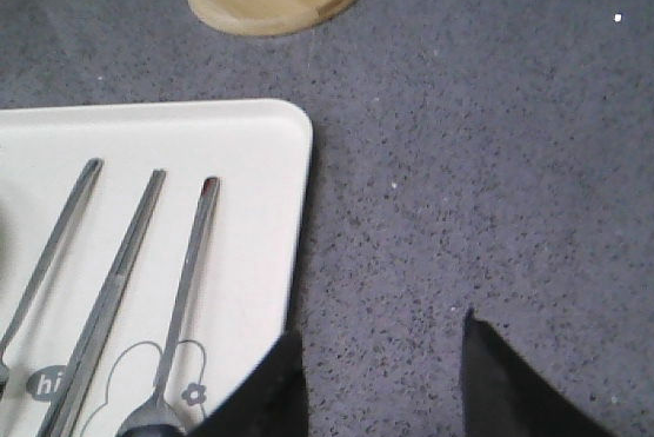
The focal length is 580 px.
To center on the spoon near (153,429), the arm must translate left.
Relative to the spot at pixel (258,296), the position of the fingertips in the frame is lower.
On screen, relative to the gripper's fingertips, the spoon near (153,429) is lower.
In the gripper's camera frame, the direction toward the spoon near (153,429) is down.
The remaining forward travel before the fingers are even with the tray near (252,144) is 0.261 m.
